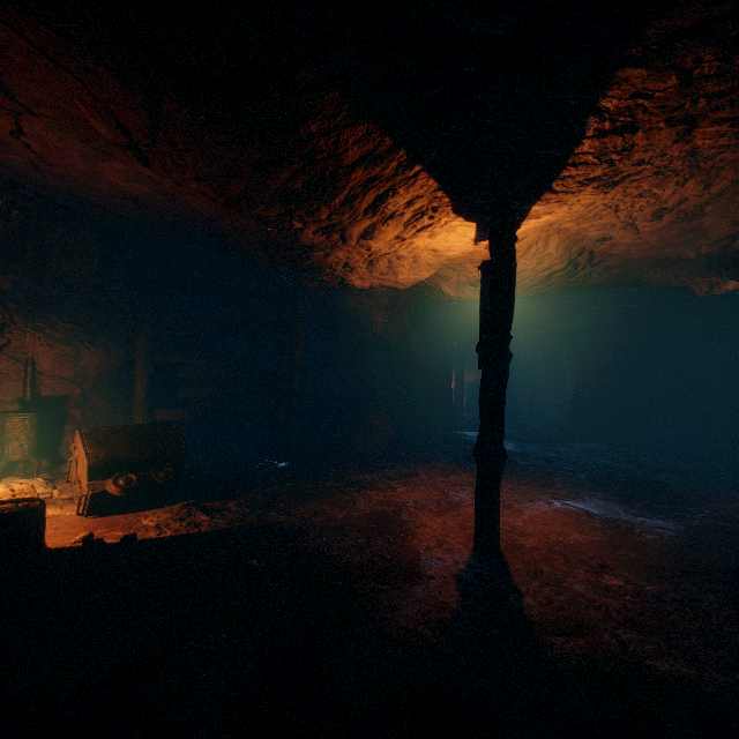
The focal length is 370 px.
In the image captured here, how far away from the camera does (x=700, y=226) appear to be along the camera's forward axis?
20.9ft

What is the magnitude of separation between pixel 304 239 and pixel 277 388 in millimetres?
4777

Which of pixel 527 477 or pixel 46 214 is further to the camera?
pixel 527 477

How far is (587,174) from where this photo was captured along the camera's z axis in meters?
4.23

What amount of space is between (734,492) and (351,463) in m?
9.20

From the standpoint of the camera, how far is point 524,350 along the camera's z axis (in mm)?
21938

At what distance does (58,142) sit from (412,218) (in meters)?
4.67

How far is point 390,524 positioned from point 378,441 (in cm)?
429

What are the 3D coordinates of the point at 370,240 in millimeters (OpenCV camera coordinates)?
(10, -2122, 6090)

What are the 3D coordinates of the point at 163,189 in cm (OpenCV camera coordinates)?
(-296, -258, 530)

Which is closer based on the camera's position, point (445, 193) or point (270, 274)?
point (445, 193)

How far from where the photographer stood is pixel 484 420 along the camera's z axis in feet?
16.9

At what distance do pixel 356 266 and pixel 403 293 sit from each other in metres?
3.86

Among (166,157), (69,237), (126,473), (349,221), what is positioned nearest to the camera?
(166,157)

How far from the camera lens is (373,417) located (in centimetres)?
1054

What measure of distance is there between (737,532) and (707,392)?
1053 centimetres

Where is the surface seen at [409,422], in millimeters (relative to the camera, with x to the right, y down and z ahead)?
(1416, 1867, 13133)

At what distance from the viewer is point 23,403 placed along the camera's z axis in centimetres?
752

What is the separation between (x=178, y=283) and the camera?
870 centimetres

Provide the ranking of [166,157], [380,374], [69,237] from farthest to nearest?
[380,374] > [69,237] > [166,157]

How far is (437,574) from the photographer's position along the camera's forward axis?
15.0ft

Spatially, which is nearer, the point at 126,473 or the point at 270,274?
the point at 126,473

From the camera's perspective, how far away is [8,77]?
3.40m
